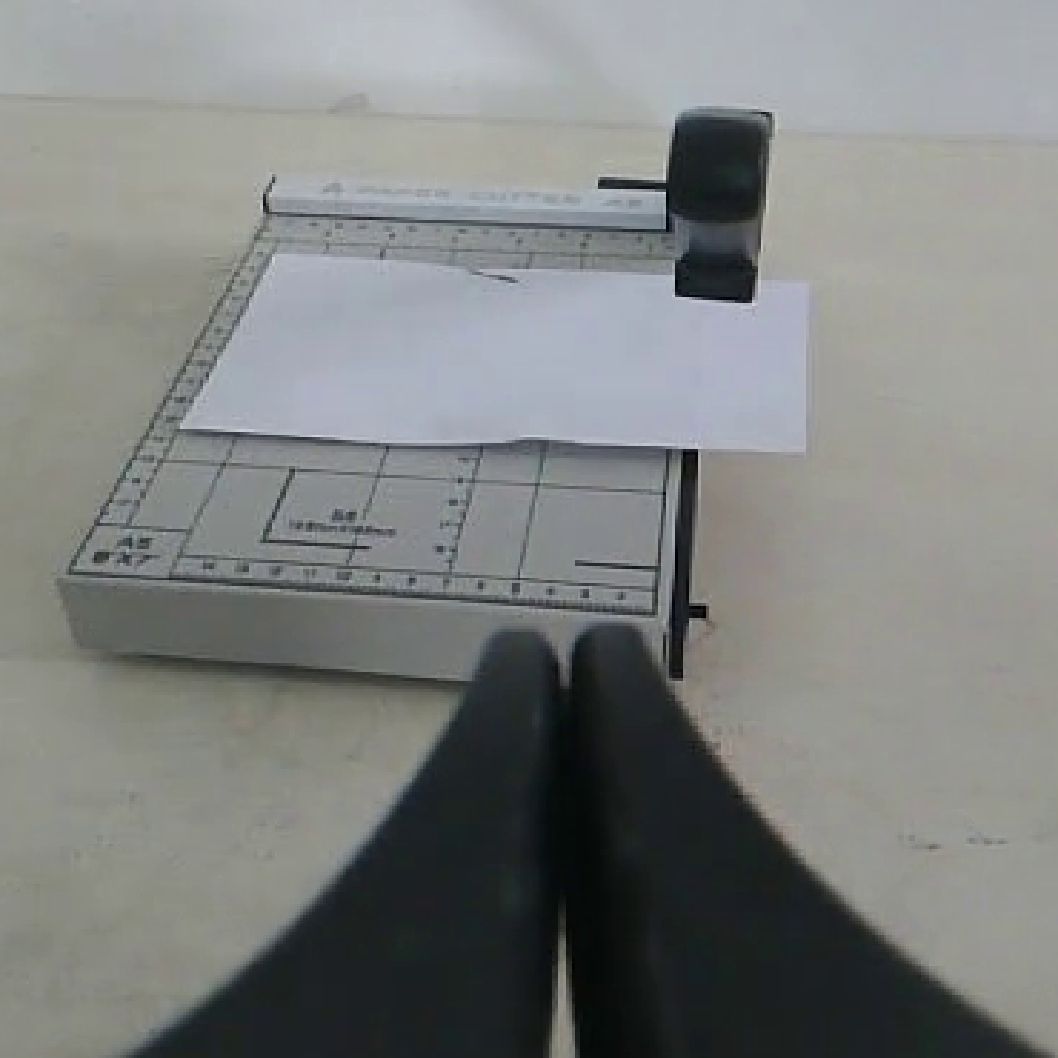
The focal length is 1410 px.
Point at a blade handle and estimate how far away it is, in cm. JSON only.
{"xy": [722, 204], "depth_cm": 34.3}
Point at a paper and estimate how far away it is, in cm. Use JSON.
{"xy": [521, 356], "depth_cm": 48.5}
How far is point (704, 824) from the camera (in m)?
0.085
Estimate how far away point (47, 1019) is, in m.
0.343
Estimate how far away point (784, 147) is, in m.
0.676
